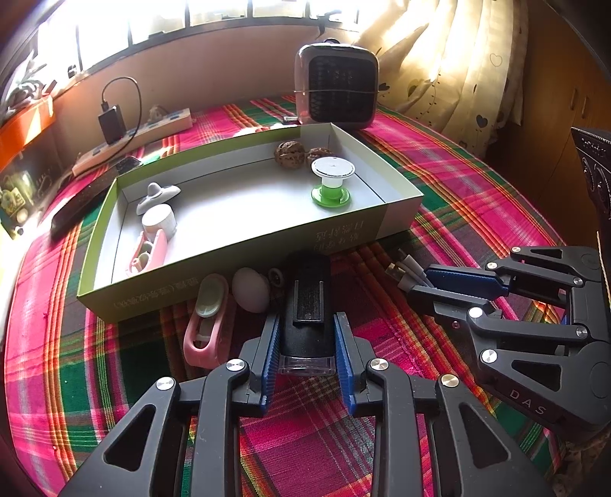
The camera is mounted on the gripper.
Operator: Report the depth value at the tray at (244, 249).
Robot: 12 cm
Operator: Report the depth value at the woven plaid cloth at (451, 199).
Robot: 21 cm
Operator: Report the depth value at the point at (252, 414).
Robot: 6 cm
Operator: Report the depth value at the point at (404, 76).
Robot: 46 cm
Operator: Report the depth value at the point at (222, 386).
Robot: 7 cm
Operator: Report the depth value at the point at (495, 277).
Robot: 10 cm
